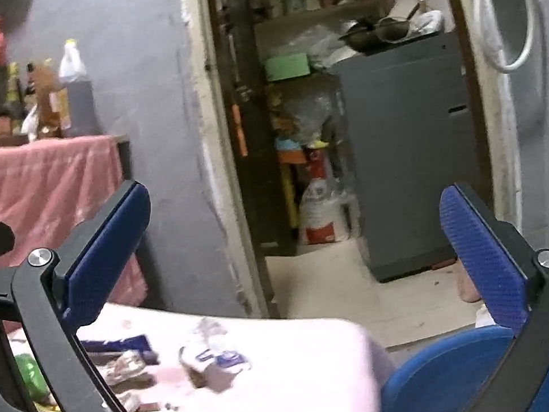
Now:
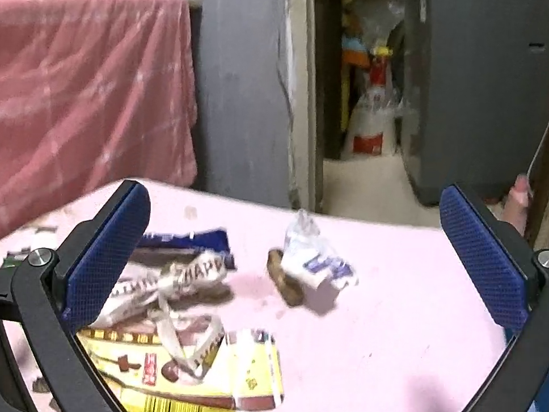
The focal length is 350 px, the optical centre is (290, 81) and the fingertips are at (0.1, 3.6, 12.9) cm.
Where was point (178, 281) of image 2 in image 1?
[111, 371]
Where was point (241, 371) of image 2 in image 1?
out of view
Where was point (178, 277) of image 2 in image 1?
[111, 369]
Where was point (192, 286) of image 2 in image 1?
[121, 375]
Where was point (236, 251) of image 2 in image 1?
[159, 350]
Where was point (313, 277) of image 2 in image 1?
[200, 365]
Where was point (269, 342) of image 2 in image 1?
[172, 411]
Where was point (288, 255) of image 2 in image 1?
[187, 350]
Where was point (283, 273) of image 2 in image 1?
[185, 364]
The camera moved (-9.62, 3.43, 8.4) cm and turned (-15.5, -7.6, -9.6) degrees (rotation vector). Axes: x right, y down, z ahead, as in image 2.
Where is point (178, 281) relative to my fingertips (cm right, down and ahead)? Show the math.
In image 1: (111, 371)
Lens distortion: too large to triangulate
Estimated depth ≈ 21.4 cm
Right of the camera ≈ -8.1 cm
Down from the camera ≈ 14.4 cm
Offset = (right, down, depth) − fingertips = (-8.1, 14.4, 21.4) − (0.1, 3.6, 12.9) = (-8.2, 10.8, 8.5) cm
Is that point where the fingertips would close? no
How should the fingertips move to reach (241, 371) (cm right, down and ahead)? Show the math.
In image 1: out of view, so can't triangulate
Estimated depth ≈ 15.4 cm
Right of the camera ≈ -2.9 cm
Down from the camera ≈ 17.3 cm
Offset = (right, down, depth) − fingertips = (-2.9, 17.3, 15.4) − (0.1, 3.6, 12.9) = (-3.0, 13.7, 2.5) cm
Is that point where the fingertips would close? no
